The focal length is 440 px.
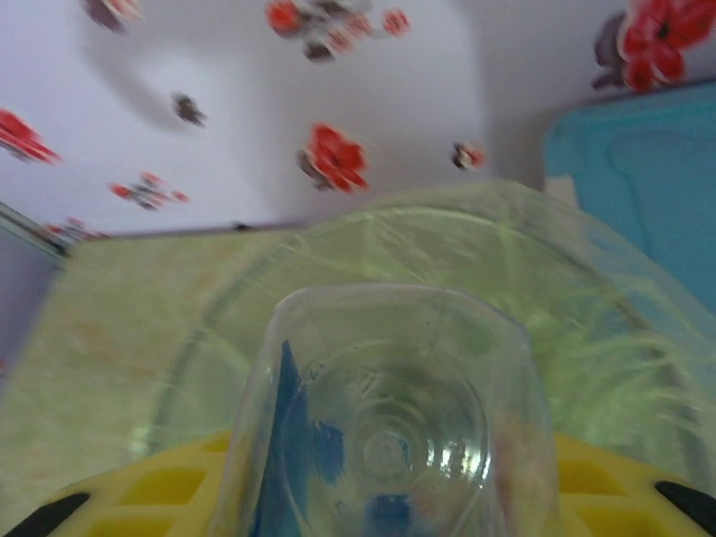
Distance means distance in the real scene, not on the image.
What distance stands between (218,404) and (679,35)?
0.446m

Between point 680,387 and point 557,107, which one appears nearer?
point 680,387

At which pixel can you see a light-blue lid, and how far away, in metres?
(632, 185), 0.334 metres

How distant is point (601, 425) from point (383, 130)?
1.186ft

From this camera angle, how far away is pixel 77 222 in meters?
0.740

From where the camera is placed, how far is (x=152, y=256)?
0.707 metres

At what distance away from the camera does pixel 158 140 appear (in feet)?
1.752

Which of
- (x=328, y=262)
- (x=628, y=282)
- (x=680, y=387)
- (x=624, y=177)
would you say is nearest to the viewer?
(x=680, y=387)

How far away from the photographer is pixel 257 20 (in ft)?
1.251

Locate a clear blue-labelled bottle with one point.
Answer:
(380, 431)

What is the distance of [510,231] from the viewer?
0.228 metres

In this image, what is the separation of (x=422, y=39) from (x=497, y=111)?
0.110 meters

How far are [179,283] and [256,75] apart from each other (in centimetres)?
35.9

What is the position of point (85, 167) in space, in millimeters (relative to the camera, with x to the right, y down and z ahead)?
(-382, -142, 599)

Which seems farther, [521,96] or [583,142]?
[521,96]

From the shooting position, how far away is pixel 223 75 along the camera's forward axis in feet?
1.435

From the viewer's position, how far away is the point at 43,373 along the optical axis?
25.99 inches

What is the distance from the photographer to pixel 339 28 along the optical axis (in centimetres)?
37.8

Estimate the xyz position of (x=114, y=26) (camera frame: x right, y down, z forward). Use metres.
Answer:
(-0.230, -0.227, 0.402)
